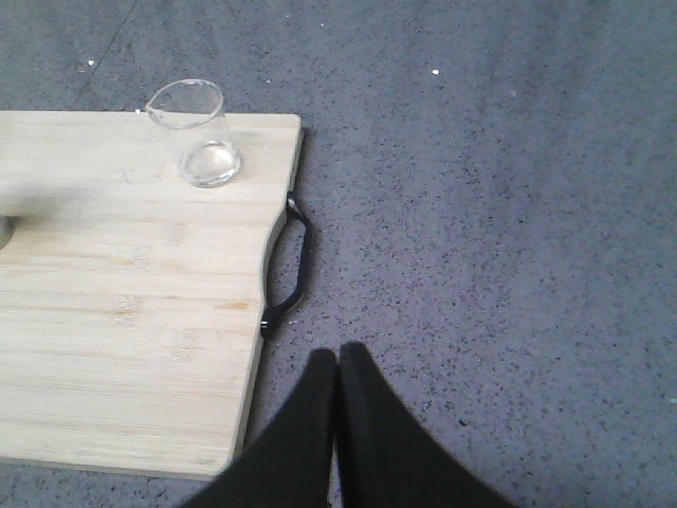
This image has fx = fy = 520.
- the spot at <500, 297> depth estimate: 32.6 cm
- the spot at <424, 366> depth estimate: 30.2 cm
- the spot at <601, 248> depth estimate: 34.5 cm
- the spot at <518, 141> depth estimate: 41.1 cm
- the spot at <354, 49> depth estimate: 50.0 cm
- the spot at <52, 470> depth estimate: 27.3 cm
